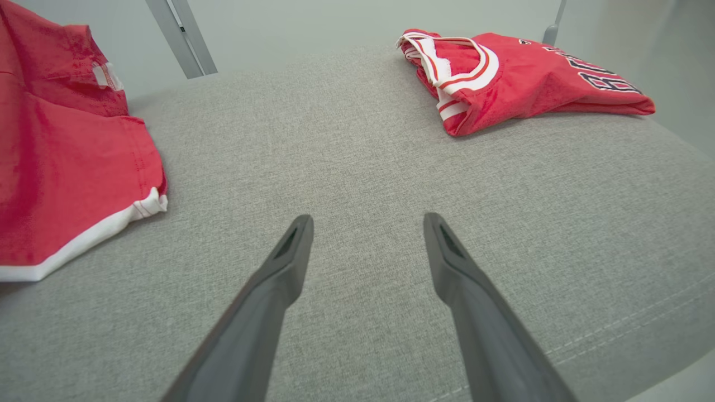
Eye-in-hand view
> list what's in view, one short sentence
Two red and white pieces of clothing or fabric lie on a grey fabric surface, with two dark gripper fingers in the foreground.
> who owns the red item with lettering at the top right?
Can't tell from the photo.
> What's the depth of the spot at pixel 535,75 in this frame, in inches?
9.1 in
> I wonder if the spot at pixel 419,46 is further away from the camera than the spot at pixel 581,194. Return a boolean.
true
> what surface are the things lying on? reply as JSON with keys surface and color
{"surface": "woven fabric", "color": "grey"}
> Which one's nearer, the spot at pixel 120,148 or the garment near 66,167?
the garment near 66,167
